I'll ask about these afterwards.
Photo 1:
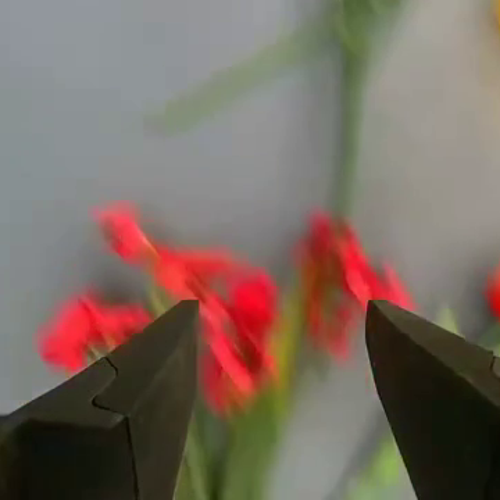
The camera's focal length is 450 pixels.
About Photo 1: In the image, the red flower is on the left.
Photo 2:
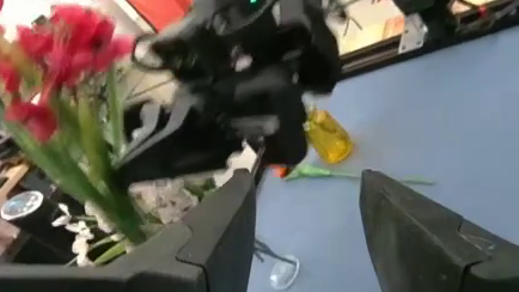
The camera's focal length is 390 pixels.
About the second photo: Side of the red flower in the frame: left.
